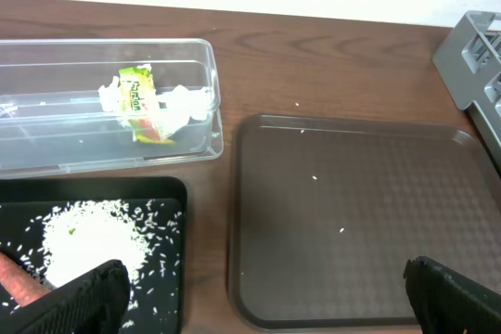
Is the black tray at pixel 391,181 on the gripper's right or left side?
right
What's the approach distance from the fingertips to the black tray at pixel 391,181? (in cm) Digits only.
32.4
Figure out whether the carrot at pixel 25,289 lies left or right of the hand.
left
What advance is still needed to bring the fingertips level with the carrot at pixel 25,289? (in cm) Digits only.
14.3
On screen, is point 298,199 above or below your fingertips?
above
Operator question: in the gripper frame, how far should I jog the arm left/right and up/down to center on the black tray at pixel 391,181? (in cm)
right by 18.8, then down by 14.3
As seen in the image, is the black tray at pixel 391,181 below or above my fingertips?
above
